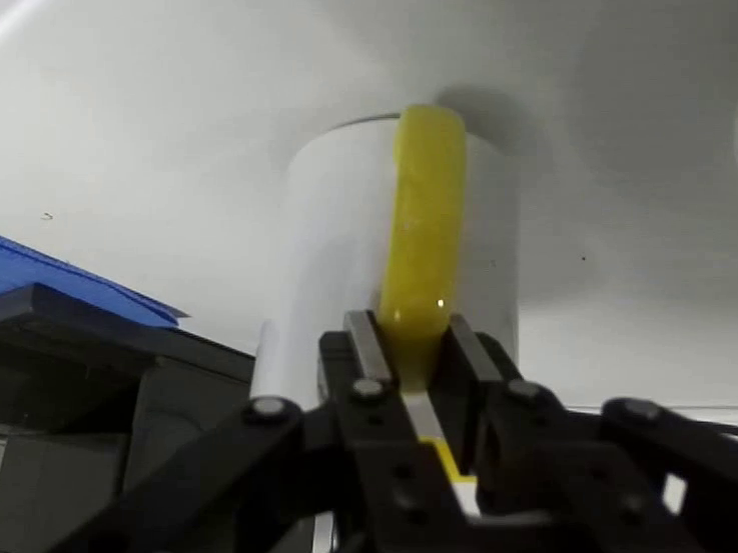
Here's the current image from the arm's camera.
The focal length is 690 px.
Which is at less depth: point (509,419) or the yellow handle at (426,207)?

That's point (509,419).

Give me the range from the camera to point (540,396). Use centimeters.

The camera is 13.0 cm from point (540,396).

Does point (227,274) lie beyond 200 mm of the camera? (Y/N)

Y

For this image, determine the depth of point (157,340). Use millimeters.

448 mm.

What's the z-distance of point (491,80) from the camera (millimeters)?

204 mm from the camera.

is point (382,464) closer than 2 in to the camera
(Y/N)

N

